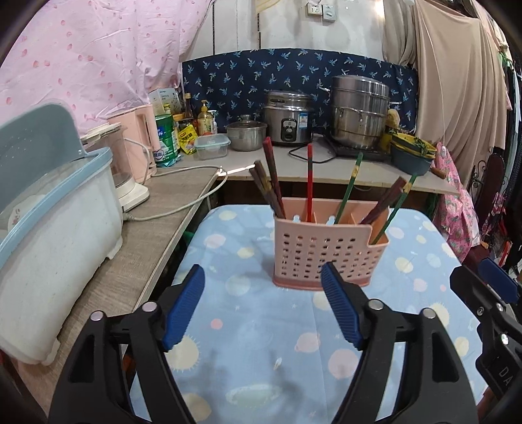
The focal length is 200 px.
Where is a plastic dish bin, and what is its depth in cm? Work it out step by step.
Position in the image: (212, 146)
Edge pixels: (195, 149), (229, 144)
Apparent span = √((229 − 195)² + (149 − 144)²) = 34 px
Actual span ≈ 13.5 cm
Distance = focal length × actual span ÷ apparent span = 200 × 13.5 ÷ 34 = 79.4 cm
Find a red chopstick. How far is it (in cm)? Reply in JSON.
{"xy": [309, 215], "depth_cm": 30.7}
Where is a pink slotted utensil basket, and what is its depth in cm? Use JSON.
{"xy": [303, 245], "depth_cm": 27.7}
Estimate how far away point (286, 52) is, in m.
0.833
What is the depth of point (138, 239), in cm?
34.8
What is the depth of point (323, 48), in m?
0.874
